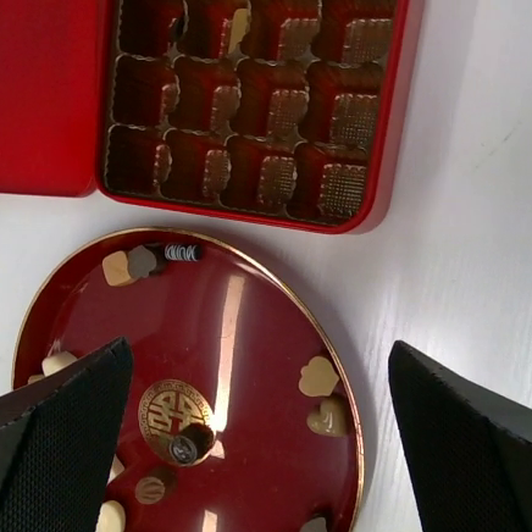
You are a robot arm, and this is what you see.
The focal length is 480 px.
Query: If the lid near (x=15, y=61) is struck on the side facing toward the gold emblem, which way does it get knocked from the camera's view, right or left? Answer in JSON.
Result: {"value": "left"}
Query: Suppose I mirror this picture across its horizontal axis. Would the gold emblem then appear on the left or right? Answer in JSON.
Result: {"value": "left"}
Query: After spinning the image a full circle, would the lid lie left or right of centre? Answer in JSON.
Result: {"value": "left"}
